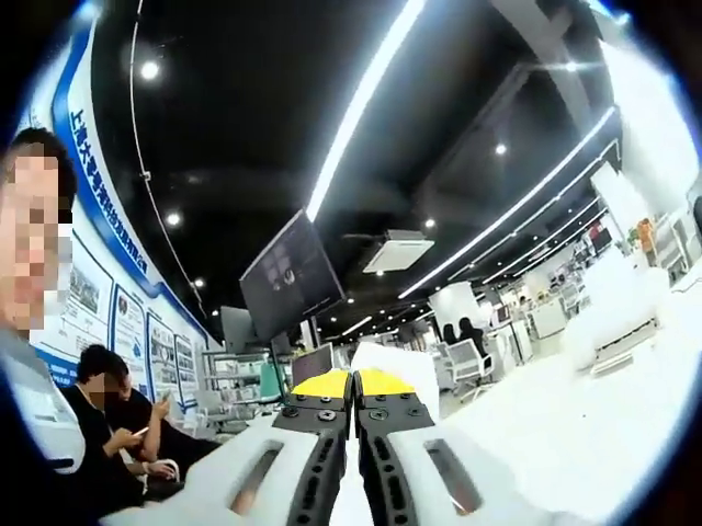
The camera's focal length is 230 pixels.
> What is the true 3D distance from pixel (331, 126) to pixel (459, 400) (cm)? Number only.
370.3
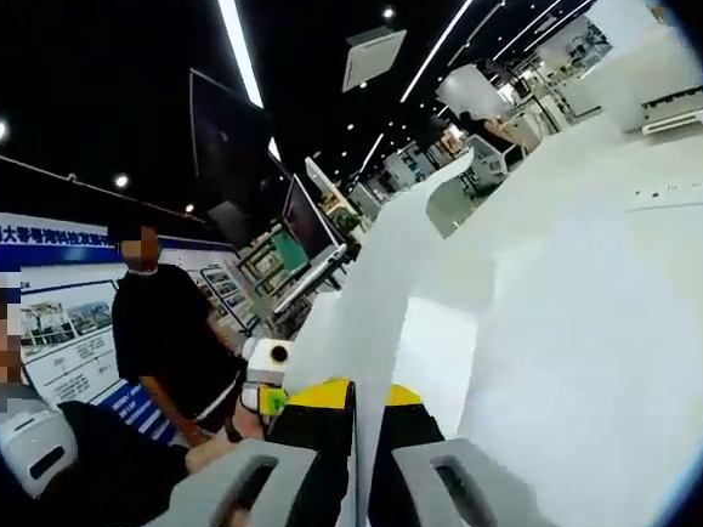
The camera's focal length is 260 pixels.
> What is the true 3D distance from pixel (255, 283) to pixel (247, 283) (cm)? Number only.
38.6
